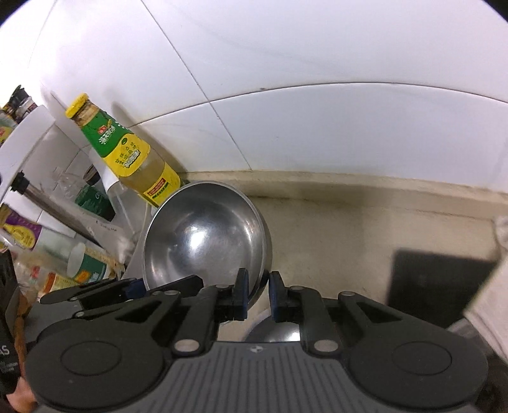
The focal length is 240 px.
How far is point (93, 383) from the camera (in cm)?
3.2
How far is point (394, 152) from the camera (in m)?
0.208
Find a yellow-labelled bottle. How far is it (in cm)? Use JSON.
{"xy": [136, 164], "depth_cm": 28.7}
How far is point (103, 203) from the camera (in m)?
0.456
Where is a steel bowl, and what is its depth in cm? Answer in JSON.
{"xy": [207, 231], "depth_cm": 18.1}
